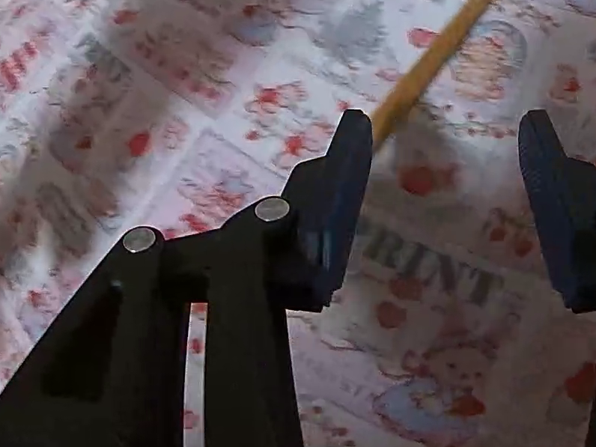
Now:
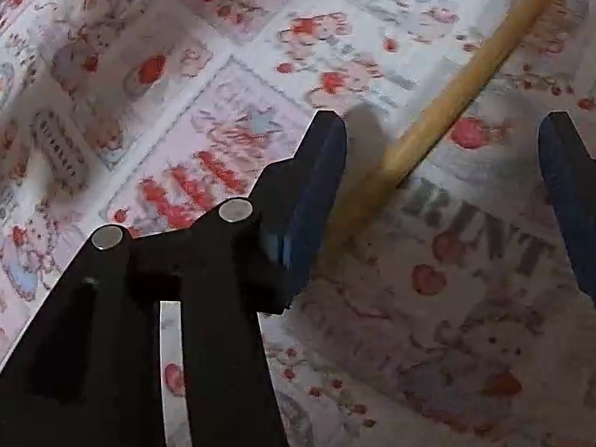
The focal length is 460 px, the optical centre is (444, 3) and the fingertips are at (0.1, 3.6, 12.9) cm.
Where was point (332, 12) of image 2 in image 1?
[292, 81]
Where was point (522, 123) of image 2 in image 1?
[468, 167]
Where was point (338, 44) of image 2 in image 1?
[299, 110]
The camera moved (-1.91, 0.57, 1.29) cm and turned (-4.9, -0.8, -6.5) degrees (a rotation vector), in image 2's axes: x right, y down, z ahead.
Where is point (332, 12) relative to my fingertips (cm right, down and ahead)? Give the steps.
In image 1: (292, 81)
Lens distortion: too large to triangulate
Estimated depth: about 15.8 cm
Right of the camera = (x - centre x) * depth / focal length = (332 - 444) * 15.8 / 460 = -3.8 cm
Down from the camera = (y - centre y) * depth / focal length = (12 - 3) * 15.8 / 460 = 0.3 cm
From the fingertips = (right, down, depth) - fingertips = (-3.8, 0.3, 15.8) - (0.1, 3.6, 12.9) = (-3.9, -3.3, 2.9) cm
Is that point where the fingertips would close? no
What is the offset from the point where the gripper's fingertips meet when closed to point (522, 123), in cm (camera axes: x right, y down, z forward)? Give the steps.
In image 1: (468, 167)
Lens distortion: small
Without the rotation = (468, 167) rotated by (4.9, 0.8, 6.5) degrees = (458, 126)
Parallax in x = 458 - 522 = -64 px
Pixels from centre = 458 - 444 = 14 px
Depth = (focal length * move right - pixels from centre * move ahead) / parallax = (460 * (-1.91) - 14 * 1.29) / (-64) = (-878.6 - 18.06) / (-64) = -896.66 / (-64) = 14.0 cm
Right of the camera: about 2.5 cm
Down from the camera: about 3.8 cm
From the fingertips = (right, down, depth) - fingertips = (2.5, 3.8, 14.0) - (0.1, 3.6, 12.9) = (2.4, 0.2, 1.1) cm
Is that point where the fingertips would close? maybe
